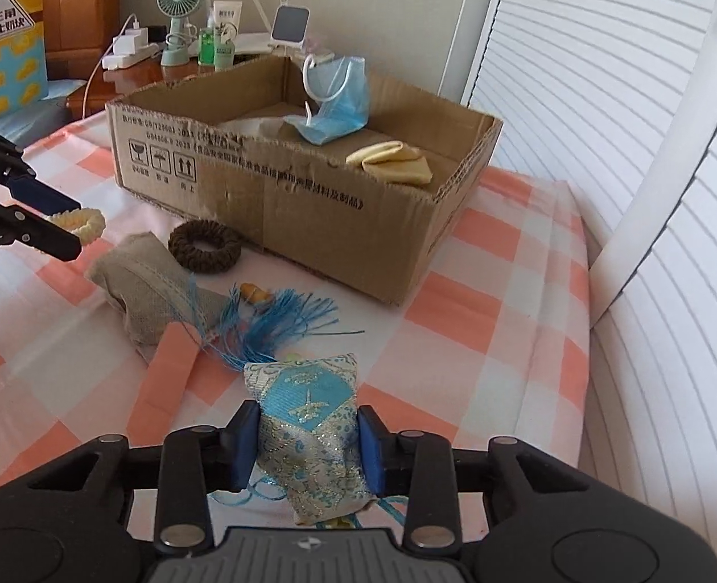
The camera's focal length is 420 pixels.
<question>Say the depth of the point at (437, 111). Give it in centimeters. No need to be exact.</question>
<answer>40</answer>
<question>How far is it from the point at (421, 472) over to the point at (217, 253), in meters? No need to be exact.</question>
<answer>0.20</answer>
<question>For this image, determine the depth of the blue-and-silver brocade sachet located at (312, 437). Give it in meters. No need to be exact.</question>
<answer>0.11</answer>
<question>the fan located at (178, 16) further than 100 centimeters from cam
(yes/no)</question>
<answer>no</answer>
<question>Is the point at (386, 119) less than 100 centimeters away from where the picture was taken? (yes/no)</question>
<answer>yes</answer>
